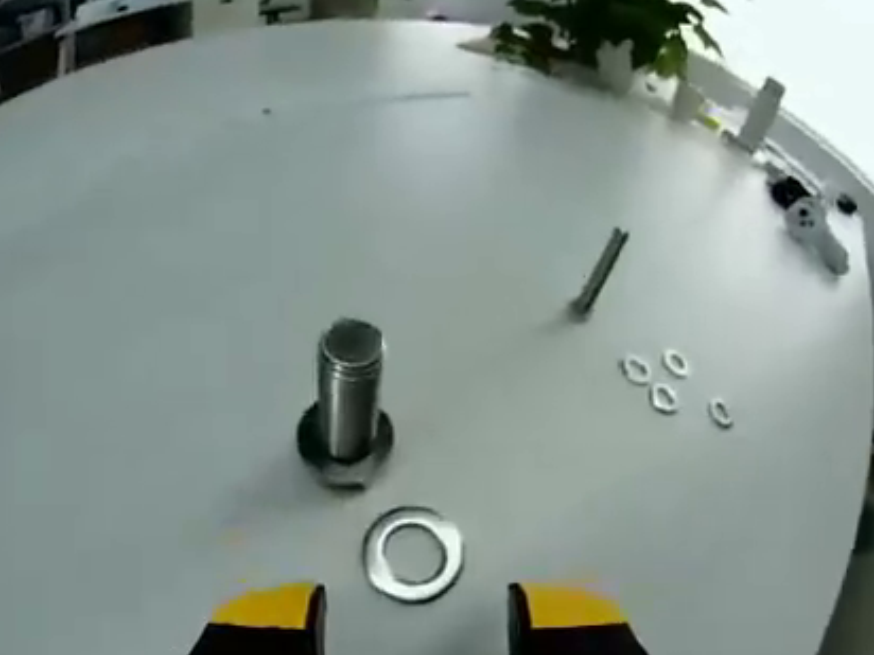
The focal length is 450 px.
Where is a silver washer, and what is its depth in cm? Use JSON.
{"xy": [397, 518], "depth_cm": 16.0}
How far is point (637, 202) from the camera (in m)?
0.358
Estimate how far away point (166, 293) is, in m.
0.208
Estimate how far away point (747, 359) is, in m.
0.253
